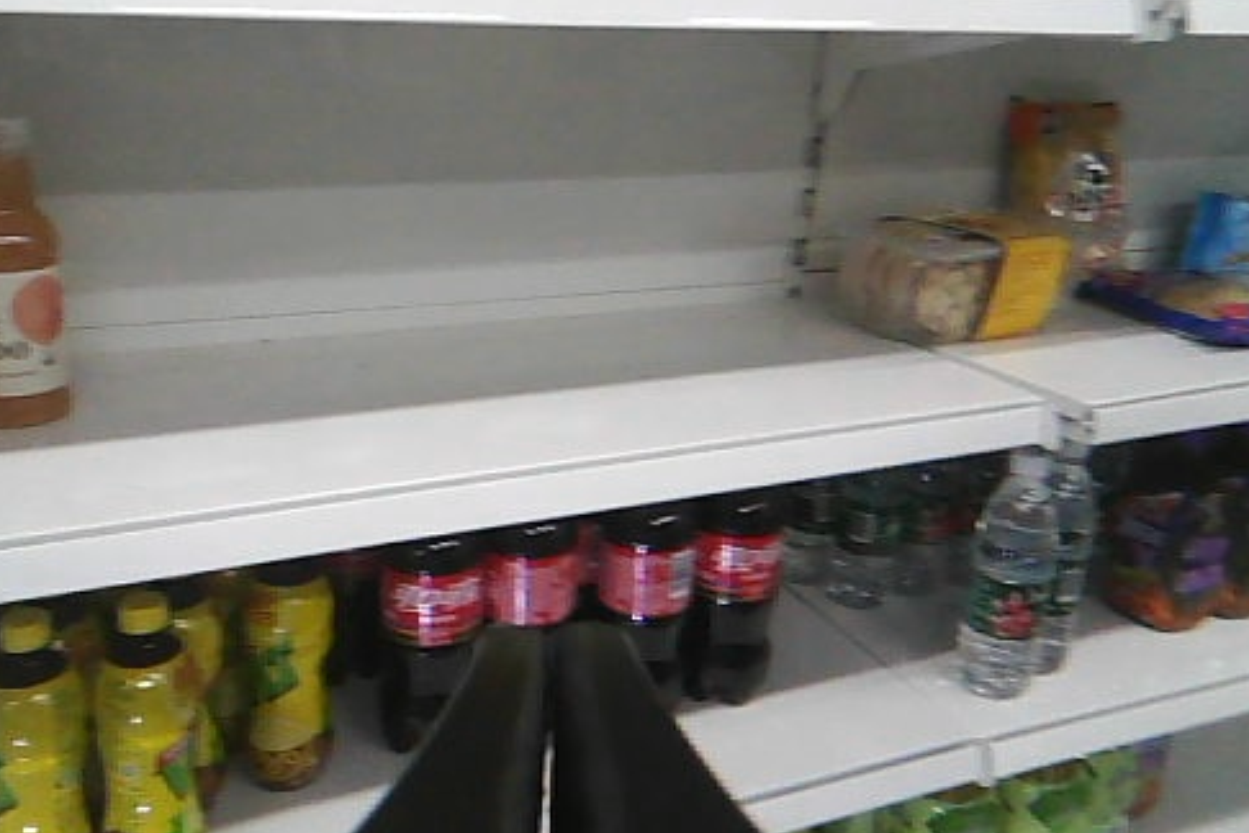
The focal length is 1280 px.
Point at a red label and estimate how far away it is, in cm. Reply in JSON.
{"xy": [435, 610], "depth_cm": 95.5}
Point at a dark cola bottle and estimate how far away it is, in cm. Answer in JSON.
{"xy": [738, 546], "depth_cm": 103.5}
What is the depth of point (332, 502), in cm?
74.9
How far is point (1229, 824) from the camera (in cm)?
137.0
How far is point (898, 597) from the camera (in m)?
1.277
